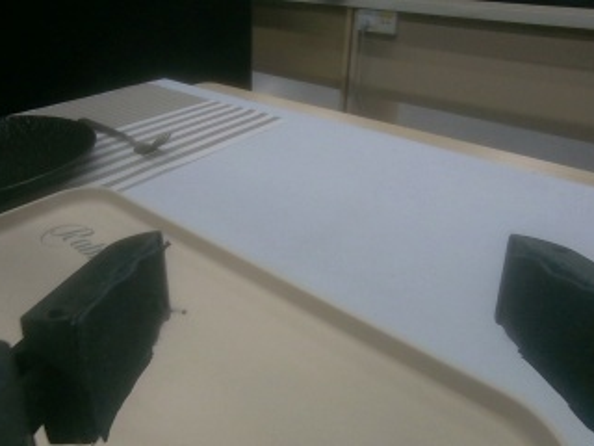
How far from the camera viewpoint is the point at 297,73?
1.743m

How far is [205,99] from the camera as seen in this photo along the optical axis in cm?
59.5

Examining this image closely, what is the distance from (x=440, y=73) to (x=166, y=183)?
1365 millimetres

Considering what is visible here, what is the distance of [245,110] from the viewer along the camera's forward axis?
1.830 ft

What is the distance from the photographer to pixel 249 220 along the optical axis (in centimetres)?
32.9

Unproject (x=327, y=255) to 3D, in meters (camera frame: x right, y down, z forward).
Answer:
(0.022, 0.023, 0.292)

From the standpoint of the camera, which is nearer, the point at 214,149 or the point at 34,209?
the point at 34,209

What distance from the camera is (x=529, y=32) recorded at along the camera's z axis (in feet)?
4.244

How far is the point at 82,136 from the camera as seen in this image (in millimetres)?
418

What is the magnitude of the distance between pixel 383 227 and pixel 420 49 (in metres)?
1.357

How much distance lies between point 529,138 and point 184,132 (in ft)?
4.525

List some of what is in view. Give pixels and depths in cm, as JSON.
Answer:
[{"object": "tray", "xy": [255, 370], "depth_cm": 20.7}]

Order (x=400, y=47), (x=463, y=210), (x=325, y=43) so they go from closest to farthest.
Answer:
(x=463, y=210), (x=400, y=47), (x=325, y=43)

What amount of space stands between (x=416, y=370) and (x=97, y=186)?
286mm

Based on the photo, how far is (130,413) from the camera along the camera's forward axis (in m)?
0.185

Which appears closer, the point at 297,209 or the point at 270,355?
the point at 270,355

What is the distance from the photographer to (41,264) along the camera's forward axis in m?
0.269

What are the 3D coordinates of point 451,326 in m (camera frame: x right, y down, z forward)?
(0.091, 0.061, 0.238)
